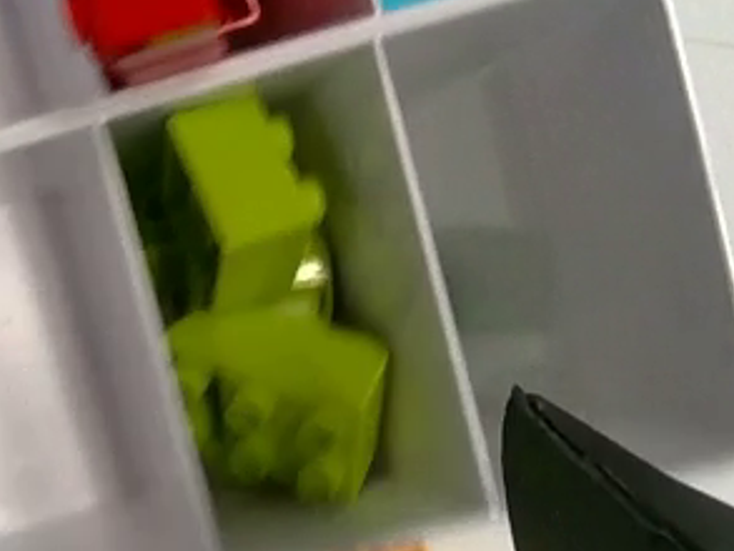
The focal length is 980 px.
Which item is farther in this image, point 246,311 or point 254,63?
point 246,311

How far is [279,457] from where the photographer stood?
0.701ft

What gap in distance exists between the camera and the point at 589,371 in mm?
226

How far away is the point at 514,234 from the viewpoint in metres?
0.242

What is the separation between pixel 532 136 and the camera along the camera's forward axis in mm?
225

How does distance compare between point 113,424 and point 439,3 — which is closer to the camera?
point 439,3

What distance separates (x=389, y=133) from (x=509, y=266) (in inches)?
2.90

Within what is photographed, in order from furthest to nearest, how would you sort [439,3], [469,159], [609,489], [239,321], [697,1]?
[697,1]
[469,159]
[239,321]
[439,3]
[609,489]

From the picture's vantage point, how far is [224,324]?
0.214 meters

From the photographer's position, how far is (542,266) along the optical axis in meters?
0.235

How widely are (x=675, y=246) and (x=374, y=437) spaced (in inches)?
2.92

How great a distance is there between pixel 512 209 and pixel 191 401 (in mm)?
90

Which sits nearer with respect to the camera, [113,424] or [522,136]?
[522,136]

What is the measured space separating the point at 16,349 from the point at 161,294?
65mm

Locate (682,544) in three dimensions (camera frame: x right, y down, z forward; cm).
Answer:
(2.8, 2.4, 9.0)

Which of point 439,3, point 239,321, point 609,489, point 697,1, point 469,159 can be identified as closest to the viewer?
point 609,489

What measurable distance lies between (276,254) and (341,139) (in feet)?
0.090

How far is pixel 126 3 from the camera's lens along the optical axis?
15.3 centimetres

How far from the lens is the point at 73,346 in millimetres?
266

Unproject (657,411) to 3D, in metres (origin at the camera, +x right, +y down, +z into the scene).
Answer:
(0.059, 0.028, 0.206)

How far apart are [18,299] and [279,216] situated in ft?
0.346

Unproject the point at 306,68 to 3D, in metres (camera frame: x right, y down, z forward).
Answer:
(-0.012, -0.040, 0.190)

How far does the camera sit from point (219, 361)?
0.206 meters
